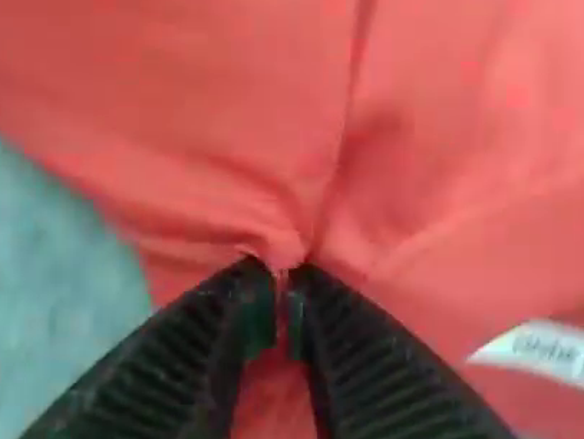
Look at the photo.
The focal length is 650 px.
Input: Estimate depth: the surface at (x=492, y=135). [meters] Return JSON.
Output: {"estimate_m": 0.12}
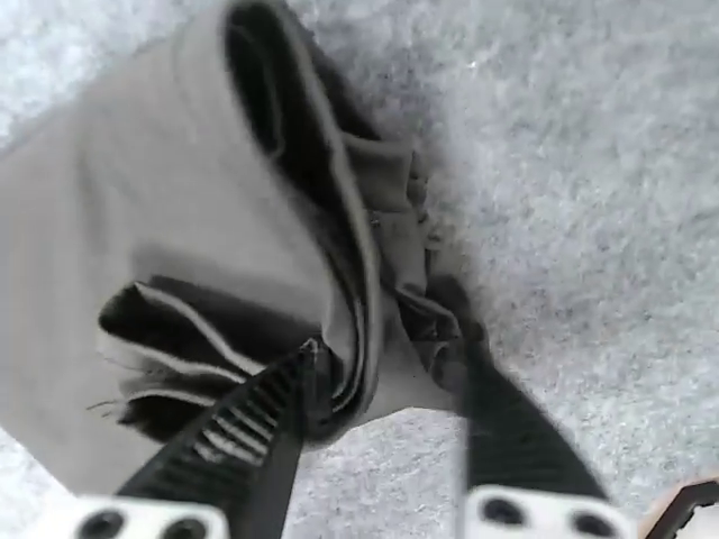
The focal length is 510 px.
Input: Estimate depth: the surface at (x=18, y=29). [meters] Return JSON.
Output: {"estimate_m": 0.13}
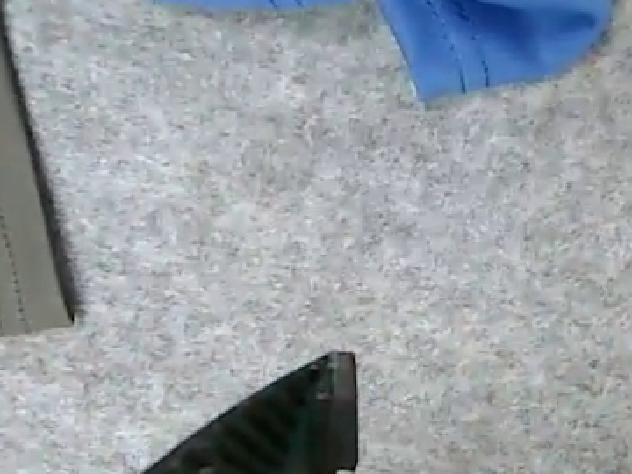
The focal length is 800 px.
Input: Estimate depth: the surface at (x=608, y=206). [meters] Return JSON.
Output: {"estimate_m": 0.20}
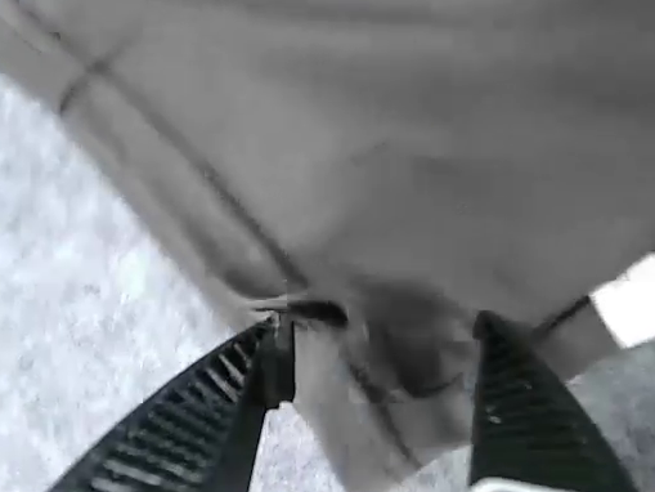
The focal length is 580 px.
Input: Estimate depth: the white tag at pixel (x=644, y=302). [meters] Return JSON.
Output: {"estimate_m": 0.12}
